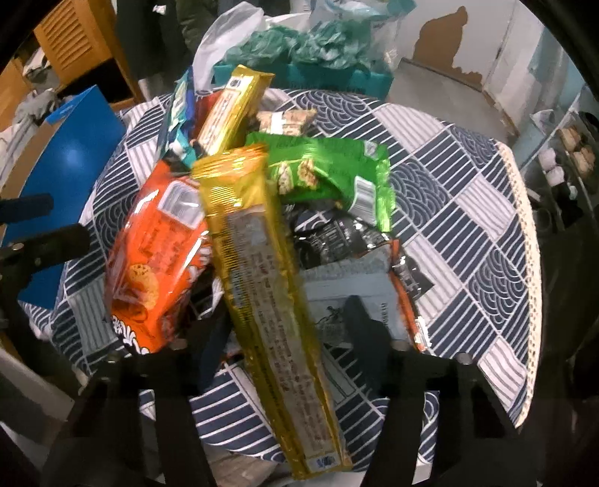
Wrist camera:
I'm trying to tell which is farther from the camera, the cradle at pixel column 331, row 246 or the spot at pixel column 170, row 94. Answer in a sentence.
I don't see any cradle in this image.

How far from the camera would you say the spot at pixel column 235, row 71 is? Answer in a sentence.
Measured from the camera, the spot at pixel column 235, row 71 is 0.184 m away.

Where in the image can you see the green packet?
column 330, row 176

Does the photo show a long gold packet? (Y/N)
Y.

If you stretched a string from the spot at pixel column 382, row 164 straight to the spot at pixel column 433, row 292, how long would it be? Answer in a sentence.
Taking depth into account, the spot at pixel column 382, row 164 and the spot at pixel column 433, row 292 are 0.125 m apart.

